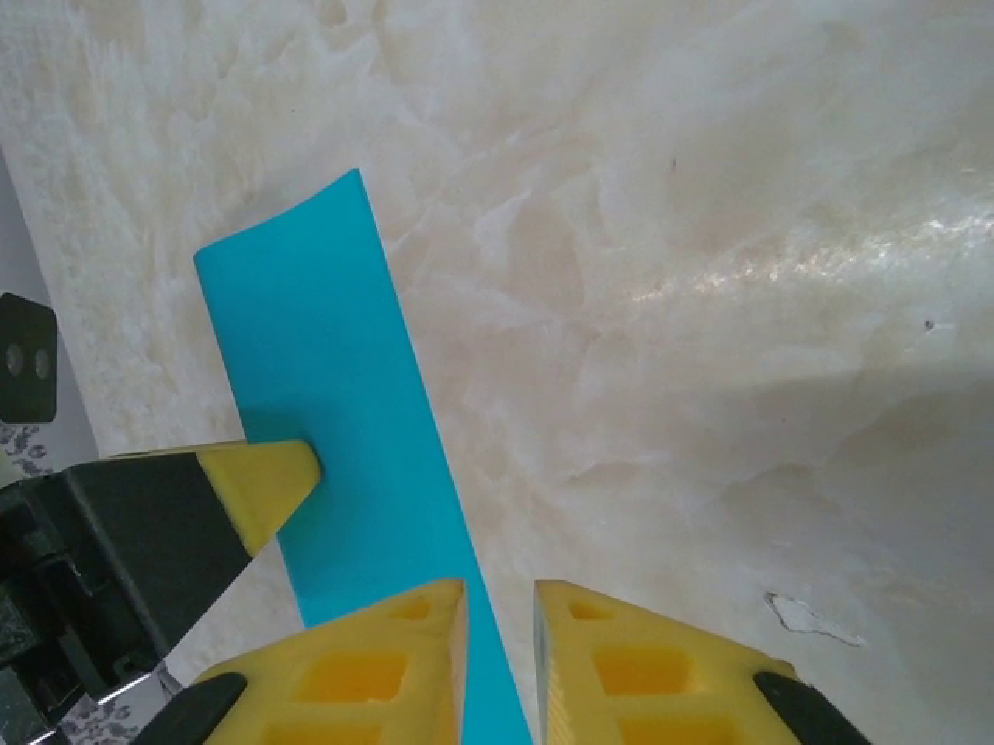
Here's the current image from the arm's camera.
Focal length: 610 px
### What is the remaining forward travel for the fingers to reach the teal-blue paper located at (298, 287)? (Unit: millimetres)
About 137 millimetres, forward only.

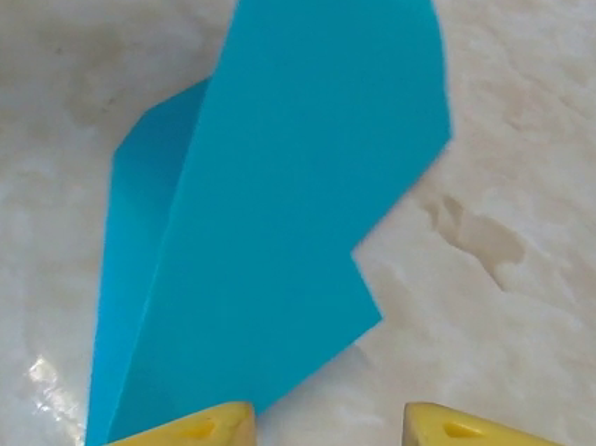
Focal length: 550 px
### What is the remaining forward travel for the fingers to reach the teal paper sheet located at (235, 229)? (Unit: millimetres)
About 56 millimetres, forward only.

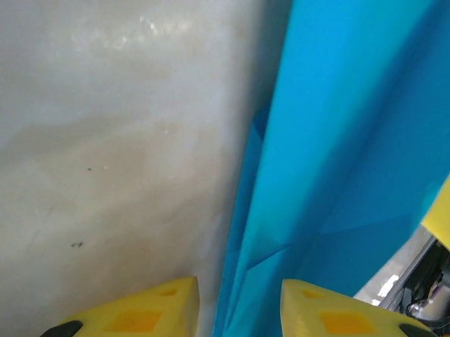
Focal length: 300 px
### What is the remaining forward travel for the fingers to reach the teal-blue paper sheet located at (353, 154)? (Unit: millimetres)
About 37 millimetres, forward only.

